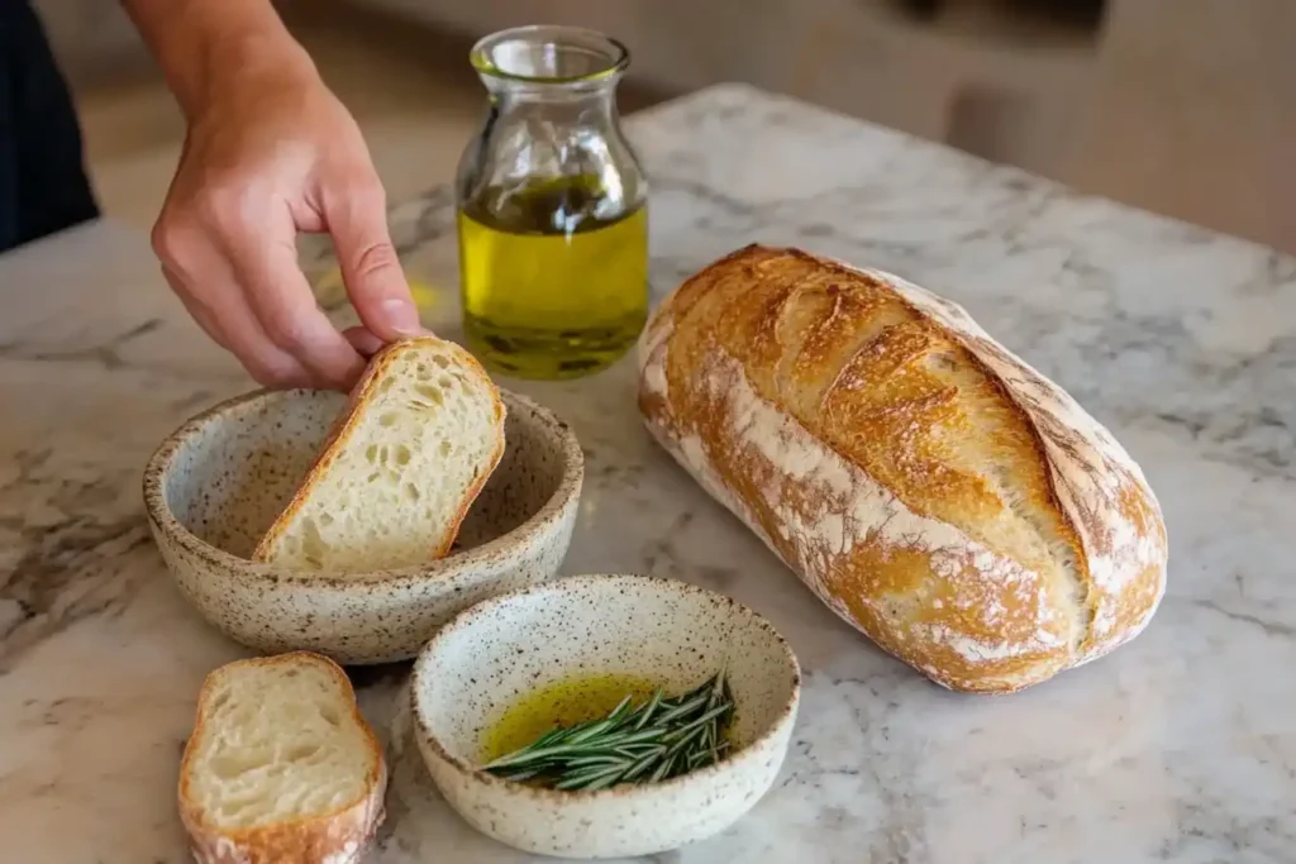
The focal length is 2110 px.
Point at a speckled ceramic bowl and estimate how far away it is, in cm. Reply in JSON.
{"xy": [346, 607], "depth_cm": 73.8}
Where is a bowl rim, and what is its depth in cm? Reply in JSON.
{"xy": [368, 578], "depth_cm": 73.7}
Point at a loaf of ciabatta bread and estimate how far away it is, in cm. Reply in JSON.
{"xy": [904, 468], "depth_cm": 76.9}
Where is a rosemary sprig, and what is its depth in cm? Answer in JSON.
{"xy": [630, 743], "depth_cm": 71.3}
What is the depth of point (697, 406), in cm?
86.2
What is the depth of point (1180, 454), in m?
0.919
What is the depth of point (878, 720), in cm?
76.3
